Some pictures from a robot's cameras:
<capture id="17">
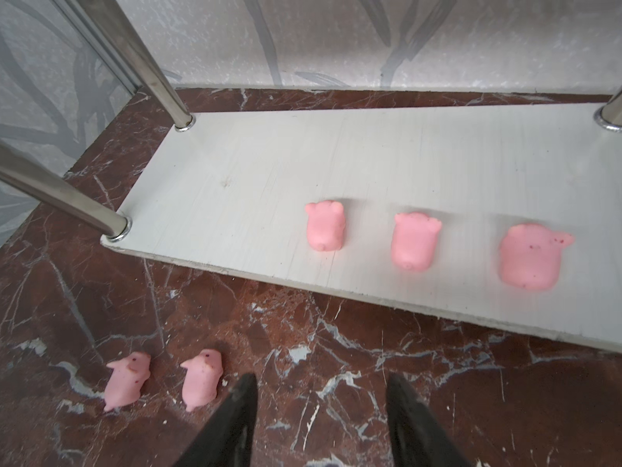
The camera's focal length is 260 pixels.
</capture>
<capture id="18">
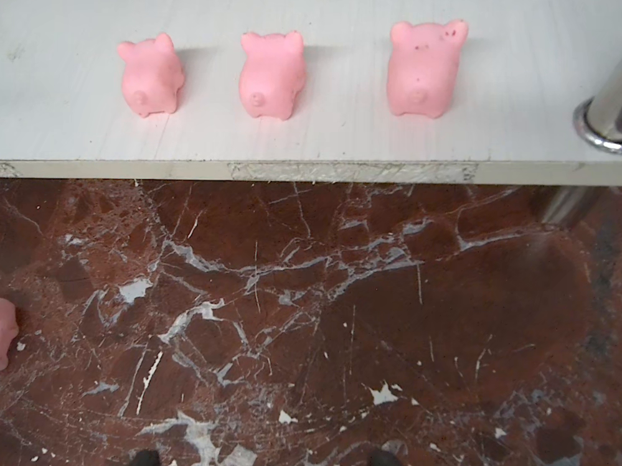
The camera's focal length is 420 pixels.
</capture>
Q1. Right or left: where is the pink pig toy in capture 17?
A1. Left

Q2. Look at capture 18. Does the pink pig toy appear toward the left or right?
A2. Right

